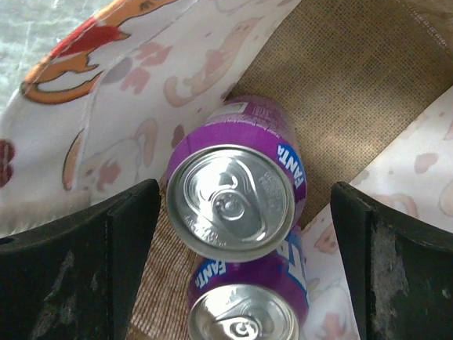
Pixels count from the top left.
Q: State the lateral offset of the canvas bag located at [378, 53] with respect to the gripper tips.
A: 8.6 centimeters to the right
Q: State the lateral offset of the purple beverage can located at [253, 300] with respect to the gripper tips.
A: 0.2 centimeters to the right
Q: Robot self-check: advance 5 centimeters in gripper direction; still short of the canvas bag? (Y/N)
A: Y
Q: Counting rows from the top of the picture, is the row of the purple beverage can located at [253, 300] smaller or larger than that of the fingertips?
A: larger
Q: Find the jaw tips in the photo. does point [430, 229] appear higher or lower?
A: lower
